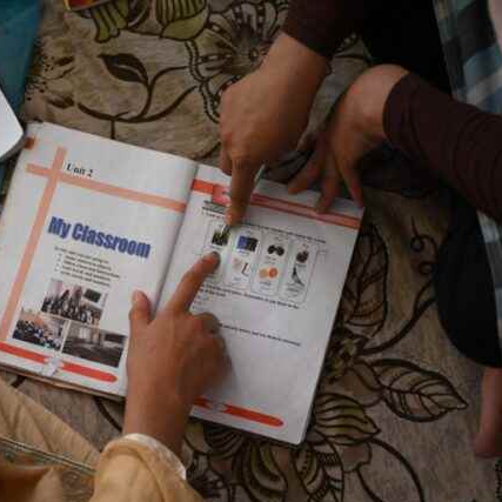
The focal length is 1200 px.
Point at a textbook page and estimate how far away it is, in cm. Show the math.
Location: (267, 298)
Edge pixels: (265, 182), (272, 436)
Size in pixels = sqrt((272 - 265)**2 + (436 - 182)**2) = 254 px
Actual size ~ 25.2 cm
Depth = focal length * actual size / size in pixels = 1200 * 25.2 / 254 = 119.1 cm
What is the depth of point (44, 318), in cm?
120.4
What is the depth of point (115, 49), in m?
1.263
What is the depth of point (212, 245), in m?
1.204
